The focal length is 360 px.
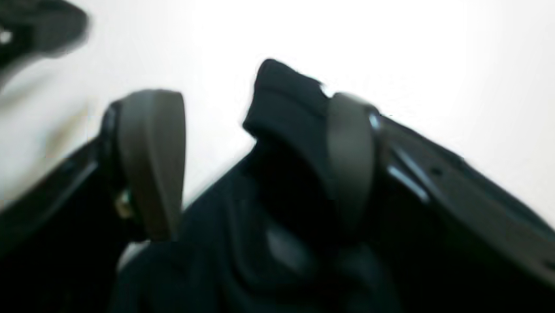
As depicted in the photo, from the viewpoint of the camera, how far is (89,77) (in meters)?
0.334

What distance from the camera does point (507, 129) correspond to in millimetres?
309

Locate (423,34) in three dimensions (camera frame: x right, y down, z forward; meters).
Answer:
(0.138, -0.116, 0.345)

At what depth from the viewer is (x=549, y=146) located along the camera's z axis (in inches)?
11.94

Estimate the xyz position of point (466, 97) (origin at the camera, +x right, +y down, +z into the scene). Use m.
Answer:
(0.164, -0.051, 0.320)

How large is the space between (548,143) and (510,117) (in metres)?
0.034

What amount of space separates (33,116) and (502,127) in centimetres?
41.6

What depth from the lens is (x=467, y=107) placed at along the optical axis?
31.7cm

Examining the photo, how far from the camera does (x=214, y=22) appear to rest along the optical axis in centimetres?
35.4

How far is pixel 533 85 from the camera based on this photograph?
32.3 centimetres

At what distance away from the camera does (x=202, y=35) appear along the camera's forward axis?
1.145 ft

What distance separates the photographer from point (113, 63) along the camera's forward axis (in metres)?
0.339

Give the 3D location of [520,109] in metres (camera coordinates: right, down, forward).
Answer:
(0.206, -0.041, 0.316)

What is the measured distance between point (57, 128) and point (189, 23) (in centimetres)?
16.1

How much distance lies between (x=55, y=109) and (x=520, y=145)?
0.408m

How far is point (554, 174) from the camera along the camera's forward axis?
0.295 meters
